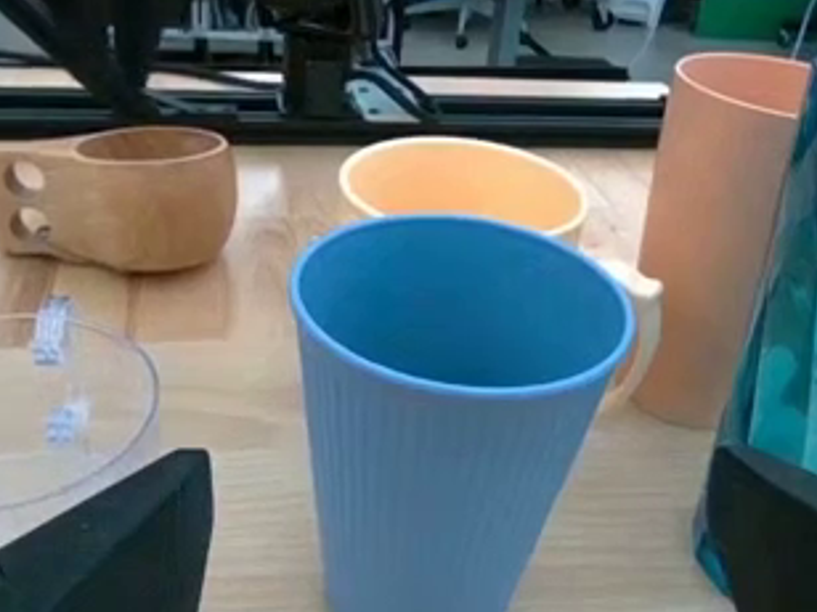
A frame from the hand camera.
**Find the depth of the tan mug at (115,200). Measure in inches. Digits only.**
18.0

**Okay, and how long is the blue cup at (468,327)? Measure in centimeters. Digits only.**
11.6

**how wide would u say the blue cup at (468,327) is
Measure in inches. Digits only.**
2.6

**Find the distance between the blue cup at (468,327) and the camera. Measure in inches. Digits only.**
9.8

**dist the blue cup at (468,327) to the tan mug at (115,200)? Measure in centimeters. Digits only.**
27.6

